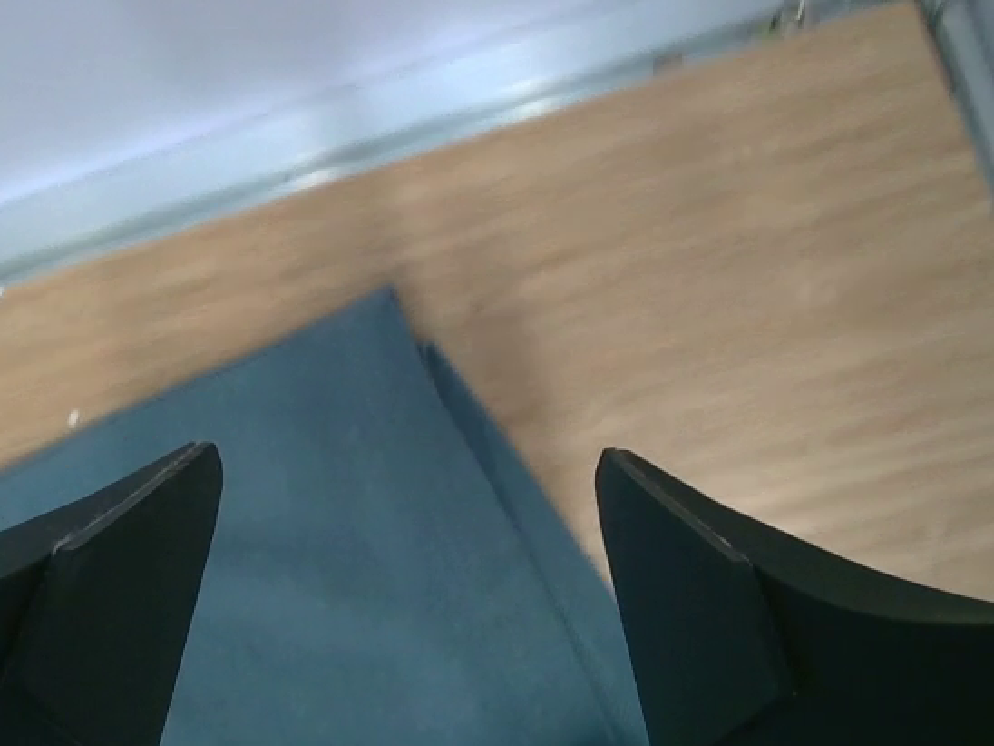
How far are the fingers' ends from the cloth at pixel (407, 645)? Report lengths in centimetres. 10.7 centimeters
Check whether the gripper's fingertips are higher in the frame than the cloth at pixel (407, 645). yes
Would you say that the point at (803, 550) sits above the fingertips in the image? no
